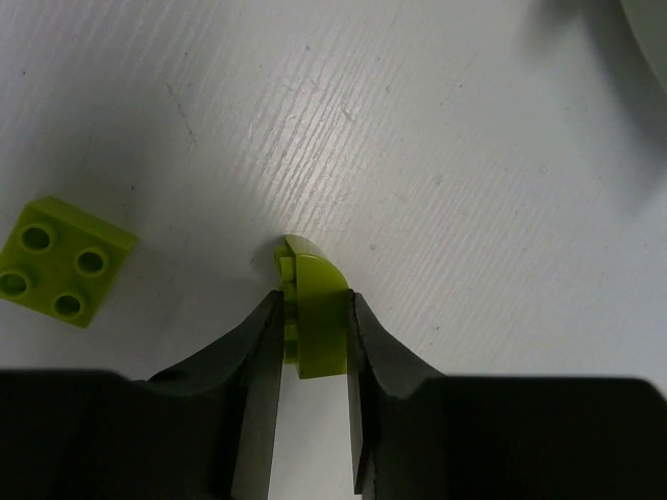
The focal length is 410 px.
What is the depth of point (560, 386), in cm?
3.3
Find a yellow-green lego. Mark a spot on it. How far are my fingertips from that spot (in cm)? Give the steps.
Where the fingertips would meet: at (316, 301), depth ≈ 14.9 cm
Yellow-green lego: at (64, 255), depth ≈ 12.6 cm
Forward = object depth - fingertip depth = 12.6 - 14.9 = -2.3 cm
Right of the fingertips ≈ -7.8 cm
Down from the fingertips ≈ -1.7 cm
Total distance = √(forward² + right² + down²) = √((-2.3)² + (-7.8)² + (-1.7)²) = 8.3 cm
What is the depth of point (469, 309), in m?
0.198
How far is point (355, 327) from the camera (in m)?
0.109
